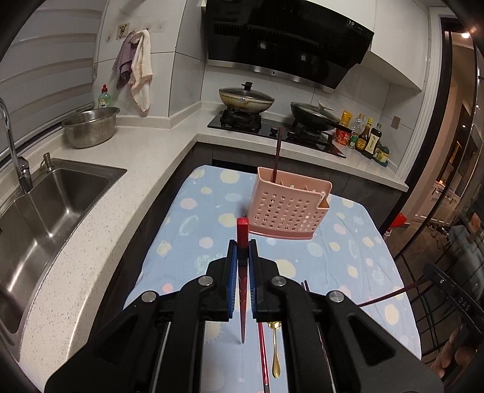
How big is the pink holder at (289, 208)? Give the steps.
Real span ≈ 15.7 cm
Edge pixels: (282, 238), (296, 174)
Apparent span = √((296 − 282)² + (238 − 174)²) = 66 px
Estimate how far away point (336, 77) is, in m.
0.93
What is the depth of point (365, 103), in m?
1.11
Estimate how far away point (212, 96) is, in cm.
118.2
